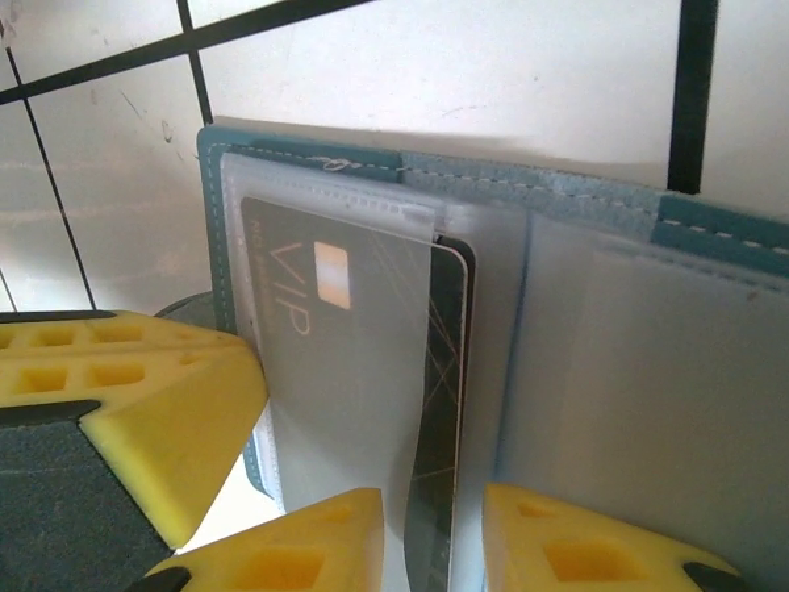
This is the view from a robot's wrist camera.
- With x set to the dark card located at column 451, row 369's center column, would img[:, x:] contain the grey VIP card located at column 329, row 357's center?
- no
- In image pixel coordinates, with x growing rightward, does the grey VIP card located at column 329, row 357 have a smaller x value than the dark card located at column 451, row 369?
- yes
